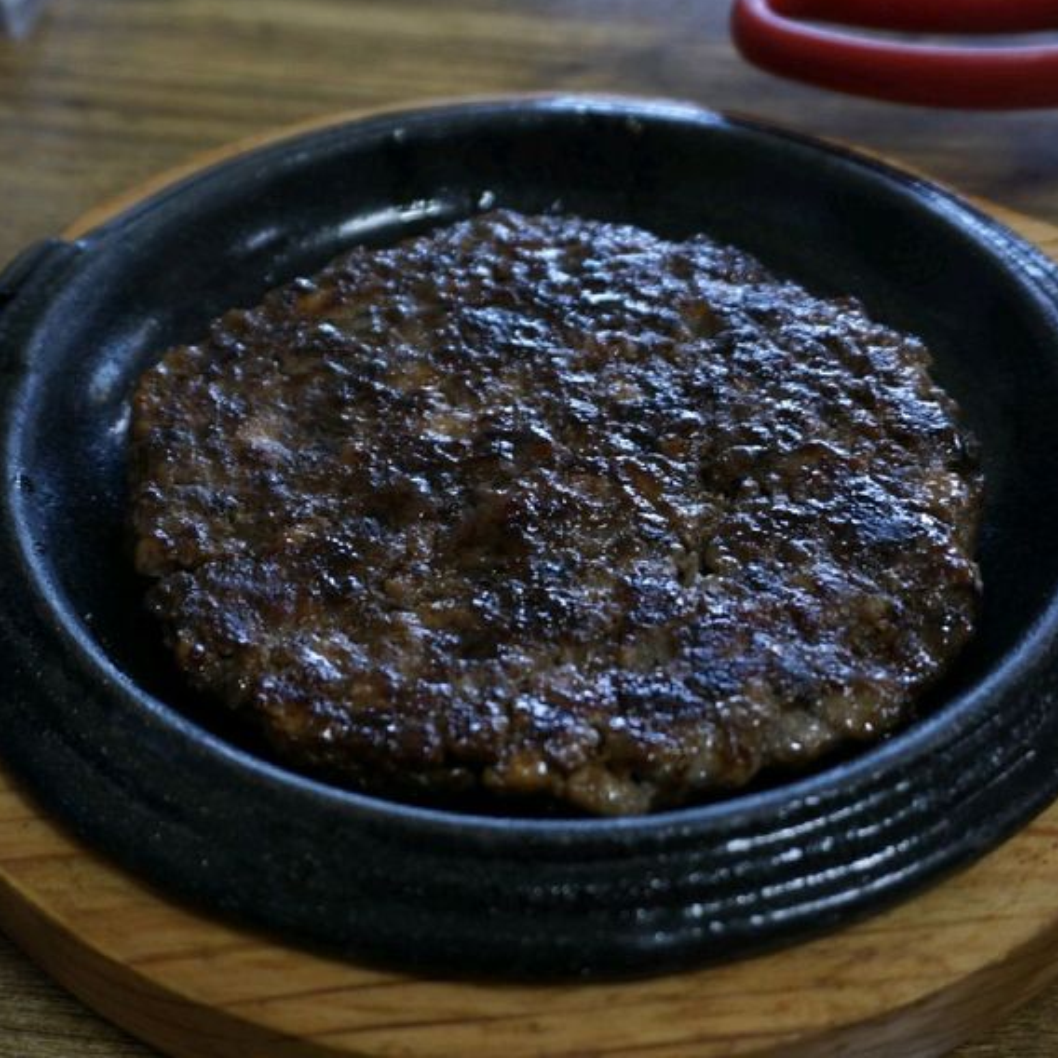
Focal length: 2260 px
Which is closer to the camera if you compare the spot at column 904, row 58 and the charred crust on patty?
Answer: The charred crust on patty.
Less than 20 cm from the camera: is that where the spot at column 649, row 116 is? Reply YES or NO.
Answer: NO.
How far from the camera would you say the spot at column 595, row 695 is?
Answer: 35.1 cm.
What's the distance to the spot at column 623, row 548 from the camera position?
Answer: 37.3 cm.
